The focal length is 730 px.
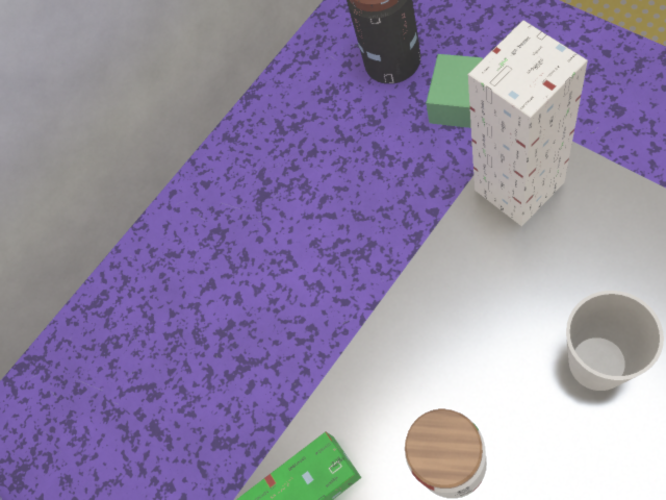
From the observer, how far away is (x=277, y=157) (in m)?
0.841

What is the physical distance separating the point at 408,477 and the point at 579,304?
0.227m

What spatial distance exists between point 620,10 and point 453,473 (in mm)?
1338

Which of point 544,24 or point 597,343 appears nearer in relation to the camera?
point 597,343

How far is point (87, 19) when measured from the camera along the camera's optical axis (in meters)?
0.801

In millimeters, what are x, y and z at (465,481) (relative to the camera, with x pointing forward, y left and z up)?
(565, -103, -179)

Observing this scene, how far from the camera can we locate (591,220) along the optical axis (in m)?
0.737

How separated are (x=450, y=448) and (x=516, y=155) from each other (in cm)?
25.2

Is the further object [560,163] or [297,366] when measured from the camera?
[297,366]

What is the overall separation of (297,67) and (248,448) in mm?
449

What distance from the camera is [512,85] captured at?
57.0 cm

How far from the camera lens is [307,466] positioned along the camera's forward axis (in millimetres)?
666

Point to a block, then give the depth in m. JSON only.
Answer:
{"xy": [451, 91], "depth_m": 0.776}

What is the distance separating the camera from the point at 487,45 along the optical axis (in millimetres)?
839

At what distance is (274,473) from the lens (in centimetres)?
67.0

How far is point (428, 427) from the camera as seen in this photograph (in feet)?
1.906

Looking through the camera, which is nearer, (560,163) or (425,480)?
(425,480)

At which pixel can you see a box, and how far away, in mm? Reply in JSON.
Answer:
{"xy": [523, 120], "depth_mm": 569}

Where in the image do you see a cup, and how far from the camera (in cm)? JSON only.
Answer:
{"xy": [612, 340], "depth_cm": 68.1}

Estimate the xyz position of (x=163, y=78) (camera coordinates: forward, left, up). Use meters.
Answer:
(0.946, 0.219, 0.222)

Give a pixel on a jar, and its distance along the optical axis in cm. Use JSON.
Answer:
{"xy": [446, 453], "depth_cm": 57.1}
